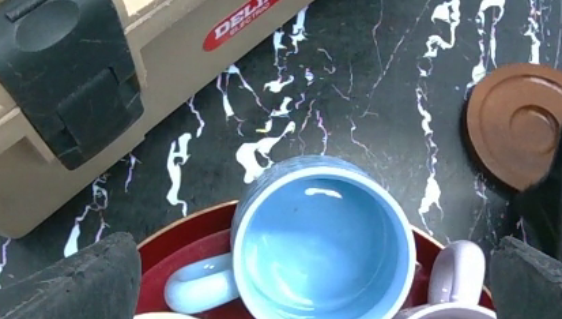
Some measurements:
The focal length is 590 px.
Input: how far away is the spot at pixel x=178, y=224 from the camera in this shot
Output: around 14.4 in
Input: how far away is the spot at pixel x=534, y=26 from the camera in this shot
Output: around 18.5 in
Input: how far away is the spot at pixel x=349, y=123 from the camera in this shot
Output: around 16.9 in
